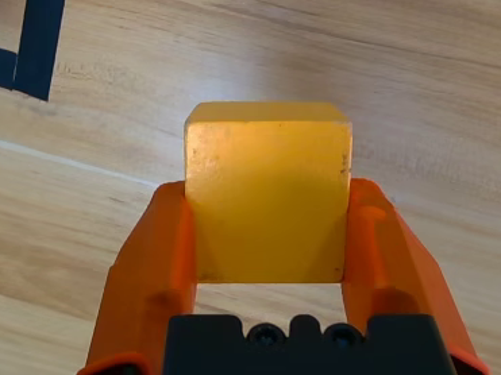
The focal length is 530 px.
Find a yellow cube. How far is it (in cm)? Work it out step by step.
Pixel: (266, 165)
Edges: (185, 192), (349, 192)
Span in the image = 349 − 185 = 164 px
Actual span ≈ 3.9 cm
Distance = focal length × actual span / span in the image = 530 × 3.9 / 164 = 12.6 cm
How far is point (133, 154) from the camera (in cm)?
27.8
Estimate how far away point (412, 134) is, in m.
0.26
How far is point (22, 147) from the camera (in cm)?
28.4
